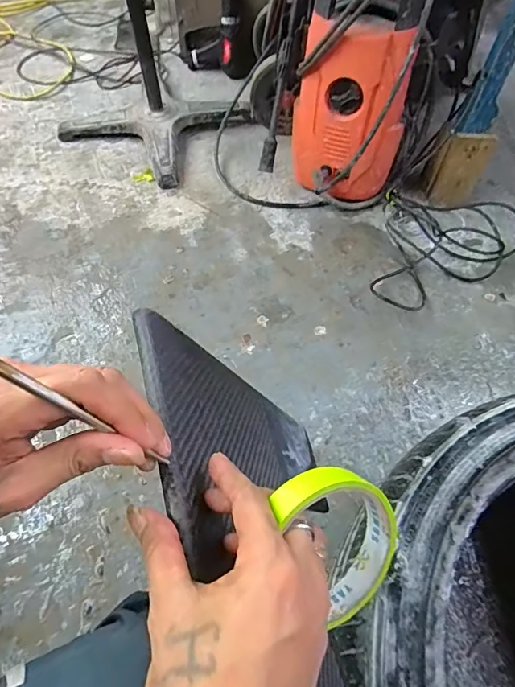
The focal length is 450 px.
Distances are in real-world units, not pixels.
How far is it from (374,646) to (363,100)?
3.089 feet

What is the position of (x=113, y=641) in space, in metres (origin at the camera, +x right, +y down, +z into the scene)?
(-0.078, 0.160, 0.243)

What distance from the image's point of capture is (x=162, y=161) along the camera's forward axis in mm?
1143

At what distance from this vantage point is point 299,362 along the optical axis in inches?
33.56

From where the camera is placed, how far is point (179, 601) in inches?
7.65

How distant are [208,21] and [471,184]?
963 mm

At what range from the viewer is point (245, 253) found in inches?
40.04

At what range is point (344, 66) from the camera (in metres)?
0.90

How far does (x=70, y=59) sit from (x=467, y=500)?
5.680ft

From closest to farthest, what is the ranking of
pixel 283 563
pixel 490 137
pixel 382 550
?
pixel 283 563 < pixel 382 550 < pixel 490 137

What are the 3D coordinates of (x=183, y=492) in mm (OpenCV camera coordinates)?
(-41, 84, 254)

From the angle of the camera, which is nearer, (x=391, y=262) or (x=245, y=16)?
(x=391, y=262)

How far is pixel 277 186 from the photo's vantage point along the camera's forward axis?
3.809ft

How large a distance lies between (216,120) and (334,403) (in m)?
0.91

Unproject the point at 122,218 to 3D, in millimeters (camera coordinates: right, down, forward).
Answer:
(-318, -296, 1070)

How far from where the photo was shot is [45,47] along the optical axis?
1.55 meters

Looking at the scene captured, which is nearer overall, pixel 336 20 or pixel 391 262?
pixel 336 20

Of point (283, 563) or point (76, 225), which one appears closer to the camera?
point (283, 563)

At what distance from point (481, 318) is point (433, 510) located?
59.9 cm

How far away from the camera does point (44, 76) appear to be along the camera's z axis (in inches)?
56.53

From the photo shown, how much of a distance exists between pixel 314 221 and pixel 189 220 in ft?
0.98

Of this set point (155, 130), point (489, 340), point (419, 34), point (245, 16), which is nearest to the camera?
point (419, 34)

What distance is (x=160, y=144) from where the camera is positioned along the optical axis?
118.7 centimetres
